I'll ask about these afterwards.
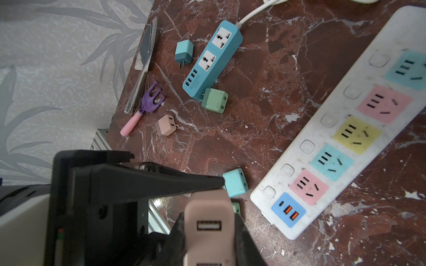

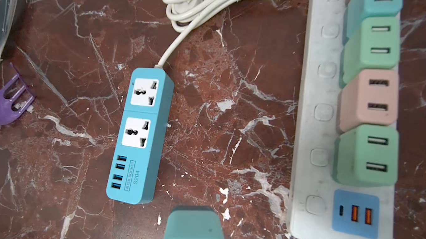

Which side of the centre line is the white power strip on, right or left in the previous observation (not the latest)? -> Right
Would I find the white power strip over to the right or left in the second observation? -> Right
